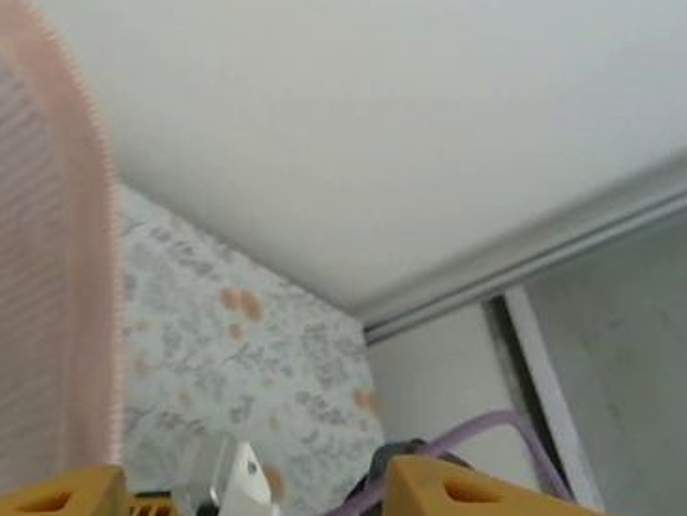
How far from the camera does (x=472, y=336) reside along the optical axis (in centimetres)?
112.9

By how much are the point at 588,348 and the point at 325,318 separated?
0.344 metres

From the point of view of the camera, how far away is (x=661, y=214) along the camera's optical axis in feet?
3.248

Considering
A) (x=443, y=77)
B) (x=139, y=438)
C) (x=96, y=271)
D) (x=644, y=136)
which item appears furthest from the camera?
(x=644, y=136)

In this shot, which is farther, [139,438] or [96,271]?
[139,438]

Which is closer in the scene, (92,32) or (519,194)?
(92,32)

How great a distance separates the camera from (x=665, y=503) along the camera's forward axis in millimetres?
911

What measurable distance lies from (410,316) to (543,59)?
0.442 m

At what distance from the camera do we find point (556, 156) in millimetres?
946

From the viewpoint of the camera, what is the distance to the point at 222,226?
3.030 feet

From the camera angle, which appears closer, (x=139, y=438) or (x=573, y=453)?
(x=139, y=438)

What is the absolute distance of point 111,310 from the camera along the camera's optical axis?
0.218 meters

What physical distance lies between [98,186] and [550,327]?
2.957 ft

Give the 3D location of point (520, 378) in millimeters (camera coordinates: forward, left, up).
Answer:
(1070, -241, -165)

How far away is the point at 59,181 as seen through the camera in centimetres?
24.6

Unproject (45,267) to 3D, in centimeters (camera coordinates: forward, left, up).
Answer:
(23.8, 10.0, -0.3)

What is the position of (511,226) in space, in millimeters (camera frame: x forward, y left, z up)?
(1058, -228, 45)

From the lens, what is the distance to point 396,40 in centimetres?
72.9

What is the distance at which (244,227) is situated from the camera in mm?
937

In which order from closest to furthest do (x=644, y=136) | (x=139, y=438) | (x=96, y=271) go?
(x=96, y=271) < (x=139, y=438) < (x=644, y=136)

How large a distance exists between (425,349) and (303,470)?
396mm

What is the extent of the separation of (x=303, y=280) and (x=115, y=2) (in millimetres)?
535

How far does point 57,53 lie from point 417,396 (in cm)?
95.6
